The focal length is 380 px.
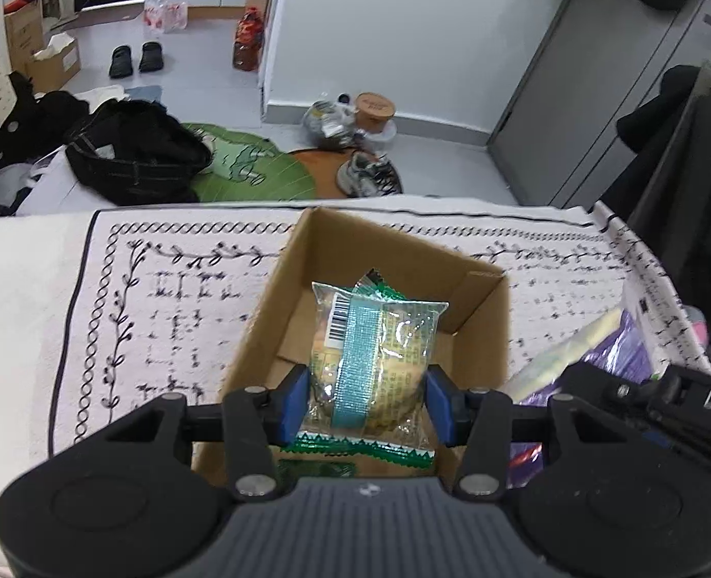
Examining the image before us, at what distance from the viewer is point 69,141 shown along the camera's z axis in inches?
27.46

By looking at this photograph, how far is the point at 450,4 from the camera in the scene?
939 mm

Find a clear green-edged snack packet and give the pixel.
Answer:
(372, 351)

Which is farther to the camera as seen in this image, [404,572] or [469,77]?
[469,77]

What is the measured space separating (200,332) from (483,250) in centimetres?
29.6

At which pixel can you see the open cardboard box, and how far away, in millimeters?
(480, 345), 262 millimeters

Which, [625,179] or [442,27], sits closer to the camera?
[625,179]

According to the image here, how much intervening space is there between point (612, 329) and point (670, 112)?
0.625m

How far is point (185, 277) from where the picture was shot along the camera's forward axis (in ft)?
1.018

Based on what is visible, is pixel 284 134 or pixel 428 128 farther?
pixel 428 128

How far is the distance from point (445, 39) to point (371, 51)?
10.08 inches

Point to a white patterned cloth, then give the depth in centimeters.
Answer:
[167, 299], 29.6 centimeters

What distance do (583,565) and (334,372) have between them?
0.105 metres

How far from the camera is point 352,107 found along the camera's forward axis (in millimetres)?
1144

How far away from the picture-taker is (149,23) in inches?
59.36

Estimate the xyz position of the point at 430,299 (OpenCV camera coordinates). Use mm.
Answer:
(59, 8, 297)

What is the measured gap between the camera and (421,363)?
0.135m

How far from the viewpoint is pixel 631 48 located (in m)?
0.717

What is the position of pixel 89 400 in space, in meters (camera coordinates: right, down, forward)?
(-0.204, 0.086, 0.231)

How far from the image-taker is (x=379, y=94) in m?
1.213
